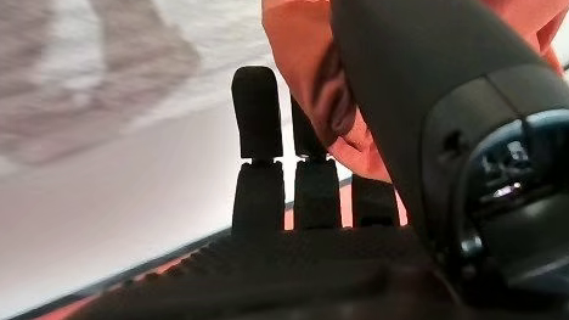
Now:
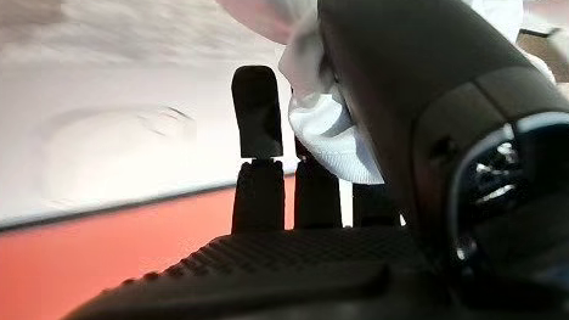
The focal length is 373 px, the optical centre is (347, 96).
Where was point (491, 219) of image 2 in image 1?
on the gripper
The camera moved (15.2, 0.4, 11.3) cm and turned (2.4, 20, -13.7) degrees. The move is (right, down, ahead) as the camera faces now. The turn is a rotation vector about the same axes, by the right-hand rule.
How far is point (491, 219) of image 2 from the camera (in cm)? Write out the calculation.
In image 1: it moves with the camera, so can't triangulate
Depth by eye ≈ 5.2 cm
